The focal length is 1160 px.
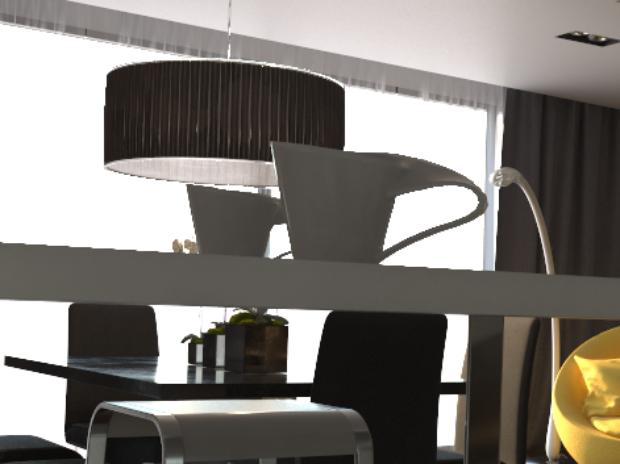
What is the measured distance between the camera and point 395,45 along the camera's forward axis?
264 inches

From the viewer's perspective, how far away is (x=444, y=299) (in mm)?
1035

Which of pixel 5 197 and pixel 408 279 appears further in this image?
pixel 5 197

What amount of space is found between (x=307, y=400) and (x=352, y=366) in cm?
449

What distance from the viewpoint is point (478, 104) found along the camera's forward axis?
8.29 metres

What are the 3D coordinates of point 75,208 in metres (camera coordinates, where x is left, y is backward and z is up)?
(1.28, -6.55, 0.12)

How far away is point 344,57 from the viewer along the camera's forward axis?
301 inches

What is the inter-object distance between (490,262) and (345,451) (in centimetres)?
657

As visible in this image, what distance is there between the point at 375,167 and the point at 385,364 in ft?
6.20

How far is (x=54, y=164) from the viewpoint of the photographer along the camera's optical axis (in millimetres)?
6521

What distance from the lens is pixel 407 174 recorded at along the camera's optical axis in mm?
1172

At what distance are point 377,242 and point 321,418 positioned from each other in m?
0.71

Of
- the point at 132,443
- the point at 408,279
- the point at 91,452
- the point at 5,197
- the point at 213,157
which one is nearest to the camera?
the point at 408,279

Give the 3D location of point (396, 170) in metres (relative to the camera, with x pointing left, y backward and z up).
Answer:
(-0.09, -1.15, 0.06)

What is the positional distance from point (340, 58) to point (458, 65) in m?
0.85

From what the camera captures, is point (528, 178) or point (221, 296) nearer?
point (221, 296)

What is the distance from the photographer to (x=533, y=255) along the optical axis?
7926 mm

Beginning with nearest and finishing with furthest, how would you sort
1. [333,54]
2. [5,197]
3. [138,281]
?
[138,281], [5,197], [333,54]

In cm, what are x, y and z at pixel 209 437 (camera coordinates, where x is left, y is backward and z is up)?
(15, -169, -30)

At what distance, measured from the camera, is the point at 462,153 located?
8176mm

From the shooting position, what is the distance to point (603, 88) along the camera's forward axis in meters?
7.62

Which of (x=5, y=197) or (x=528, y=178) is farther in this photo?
(x=528, y=178)

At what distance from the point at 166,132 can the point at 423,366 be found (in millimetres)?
1147
